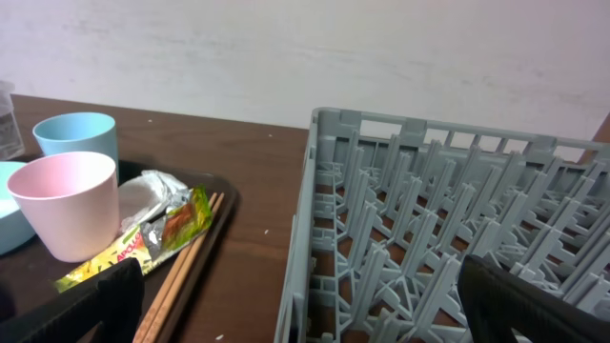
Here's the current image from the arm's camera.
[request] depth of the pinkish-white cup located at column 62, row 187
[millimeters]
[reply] 291 mm
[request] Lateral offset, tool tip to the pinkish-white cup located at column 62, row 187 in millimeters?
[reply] left by 229 mm
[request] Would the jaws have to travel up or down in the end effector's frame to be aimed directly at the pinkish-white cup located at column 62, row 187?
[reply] down
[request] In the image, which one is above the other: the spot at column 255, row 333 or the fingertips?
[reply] the fingertips
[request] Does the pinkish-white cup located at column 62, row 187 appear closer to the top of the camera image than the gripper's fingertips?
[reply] yes
